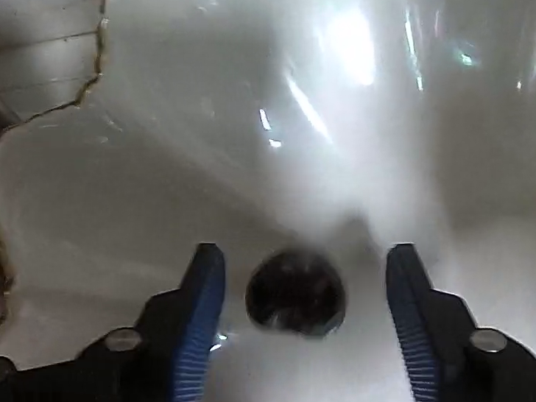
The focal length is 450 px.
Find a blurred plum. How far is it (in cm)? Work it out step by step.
Position in the image: (297, 296)
Edges: (248, 280), (347, 300)
Size in the image = √((347 − 248)² + (300 − 280)²) = 101 px
Physical size ≈ 3.1 cm
Distance from the camera = focal length × physical size ÷ size in the image = 450 × 3.1 ÷ 101 = 13.8 cm
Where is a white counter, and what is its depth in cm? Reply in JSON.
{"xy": [53, 9], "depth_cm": 17.9}
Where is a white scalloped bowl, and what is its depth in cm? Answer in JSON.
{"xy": [384, 53], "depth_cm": 15.1}
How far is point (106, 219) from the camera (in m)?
0.114
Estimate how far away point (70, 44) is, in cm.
19.1
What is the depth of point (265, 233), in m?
0.140
